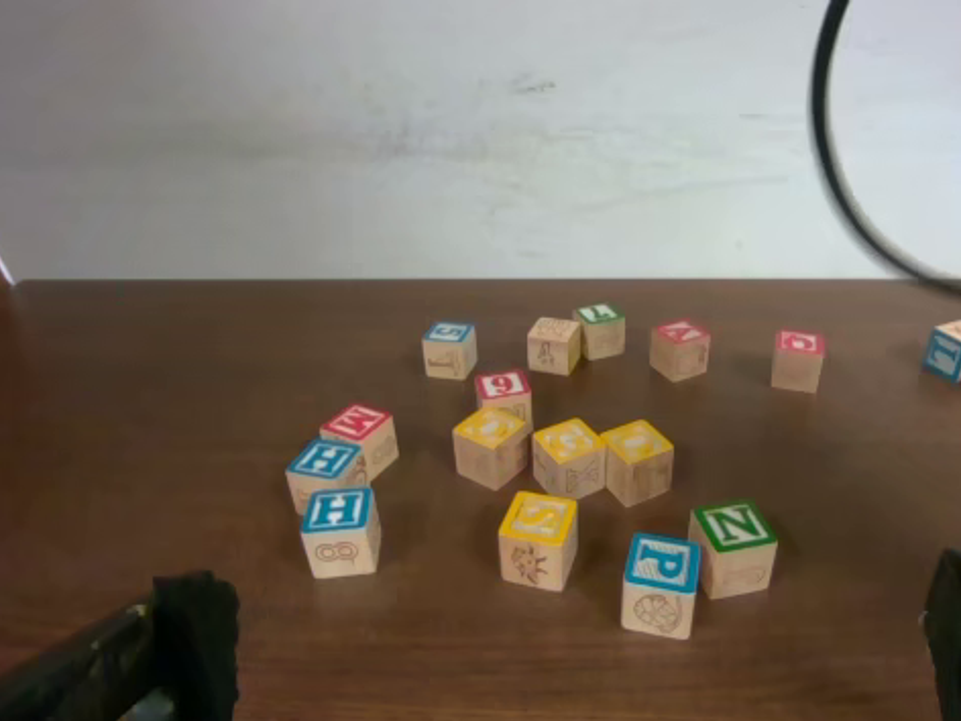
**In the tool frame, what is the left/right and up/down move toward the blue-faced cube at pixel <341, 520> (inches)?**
left 4.0 inches; down 5.0 inches

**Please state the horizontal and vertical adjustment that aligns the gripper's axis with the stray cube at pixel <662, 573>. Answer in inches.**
right 1.7 inches; down 5.0 inches

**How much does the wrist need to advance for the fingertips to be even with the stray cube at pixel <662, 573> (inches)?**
approximately 5.6 inches

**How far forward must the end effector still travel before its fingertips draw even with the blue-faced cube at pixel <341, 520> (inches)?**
approximately 6.8 inches

